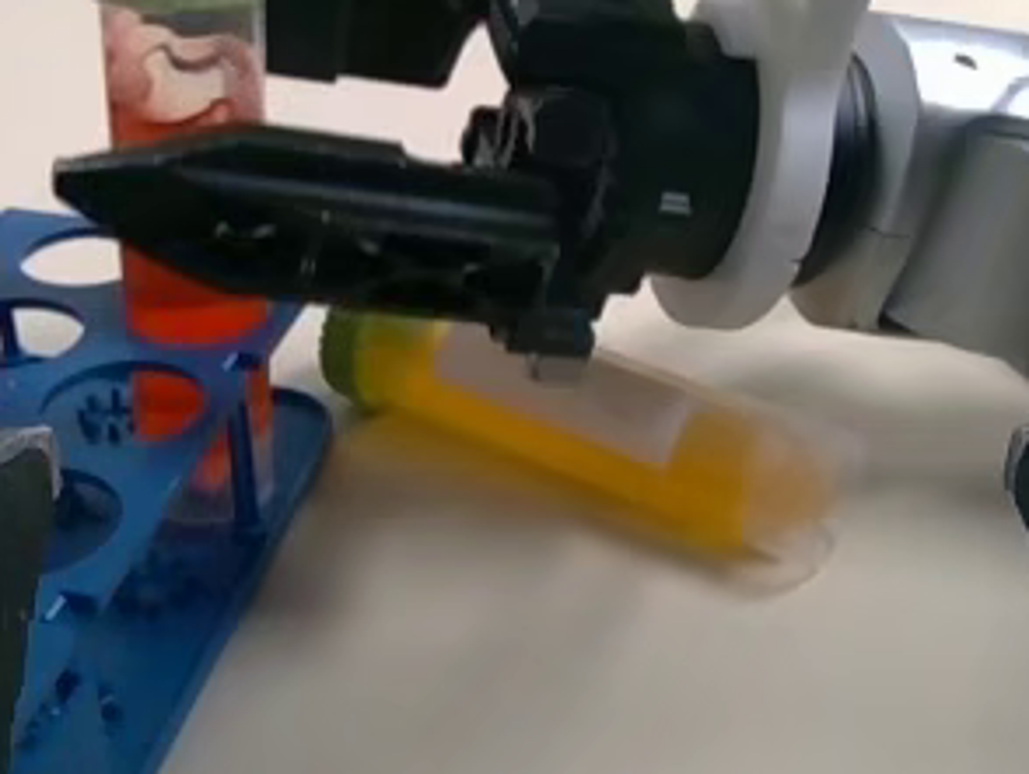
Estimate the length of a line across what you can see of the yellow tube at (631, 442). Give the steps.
True size ≈ 11.5 cm
Endpoints: (323, 331), (827, 513)
Size in the image = √((827 - 323)² + (513 - 331)²) = 536 px
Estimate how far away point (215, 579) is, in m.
0.26
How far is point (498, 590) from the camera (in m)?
0.27
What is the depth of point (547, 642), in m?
0.25
